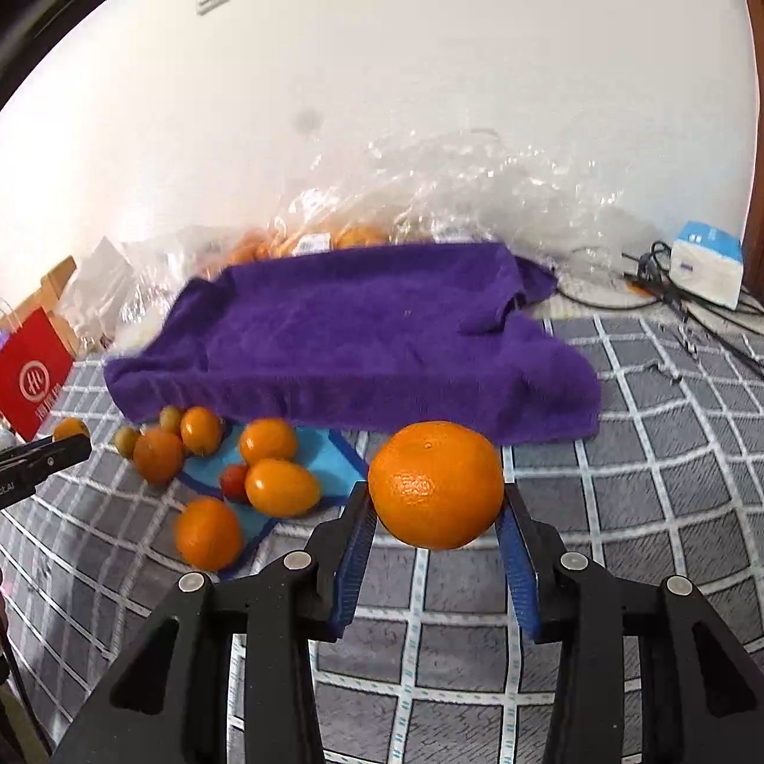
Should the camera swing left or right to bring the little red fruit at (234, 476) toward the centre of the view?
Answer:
Left.
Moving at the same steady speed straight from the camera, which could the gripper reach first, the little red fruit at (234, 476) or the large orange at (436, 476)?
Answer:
The large orange.
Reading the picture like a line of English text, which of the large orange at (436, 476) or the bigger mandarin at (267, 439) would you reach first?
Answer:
The bigger mandarin.
